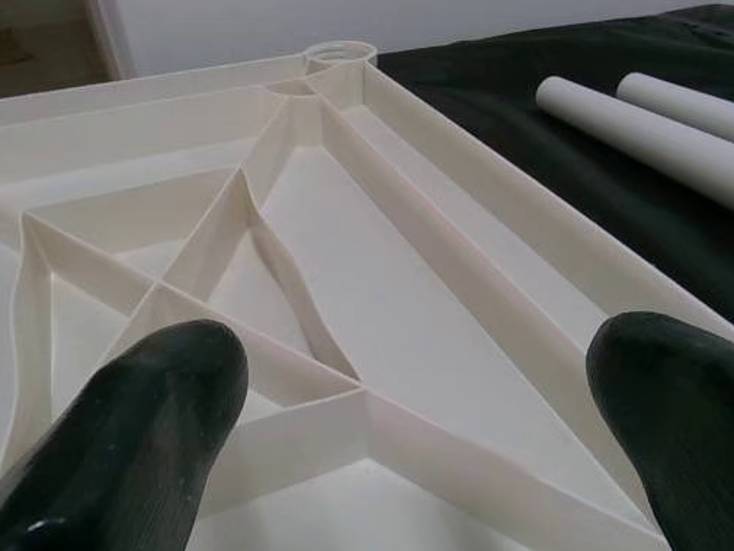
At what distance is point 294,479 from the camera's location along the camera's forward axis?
0.173 meters

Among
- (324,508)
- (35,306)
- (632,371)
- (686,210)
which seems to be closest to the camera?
(632,371)

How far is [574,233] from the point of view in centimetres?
23.2

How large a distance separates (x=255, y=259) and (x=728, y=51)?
47.3 cm

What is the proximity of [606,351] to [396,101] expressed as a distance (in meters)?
0.297

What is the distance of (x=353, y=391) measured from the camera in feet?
0.567

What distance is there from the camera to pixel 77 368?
8.31 inches

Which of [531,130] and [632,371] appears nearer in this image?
[632,371]

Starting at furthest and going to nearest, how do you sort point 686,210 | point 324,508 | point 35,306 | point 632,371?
point 686,210
point 35,306
point 324,508
point 632,371

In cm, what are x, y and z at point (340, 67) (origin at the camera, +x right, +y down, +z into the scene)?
(-1.8, -14.4, 41.2)

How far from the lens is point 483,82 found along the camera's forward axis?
486 millimetres

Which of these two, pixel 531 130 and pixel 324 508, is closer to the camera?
pixel 324 508

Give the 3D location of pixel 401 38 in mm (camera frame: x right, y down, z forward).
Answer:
(30, -203, 511)

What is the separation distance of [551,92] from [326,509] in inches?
13.21

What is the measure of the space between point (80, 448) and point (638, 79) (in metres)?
0.446

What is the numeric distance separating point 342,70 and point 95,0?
17.8 cm

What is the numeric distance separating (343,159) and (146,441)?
0.292 m

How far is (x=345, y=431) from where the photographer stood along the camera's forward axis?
17.5 cm

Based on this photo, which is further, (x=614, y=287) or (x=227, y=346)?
(x=614, y=287)

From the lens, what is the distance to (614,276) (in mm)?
216

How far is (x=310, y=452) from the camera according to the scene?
0.565 ft

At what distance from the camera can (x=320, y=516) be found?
16.6cm

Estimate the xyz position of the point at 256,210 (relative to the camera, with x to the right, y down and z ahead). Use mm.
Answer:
(-54, -31, 285)
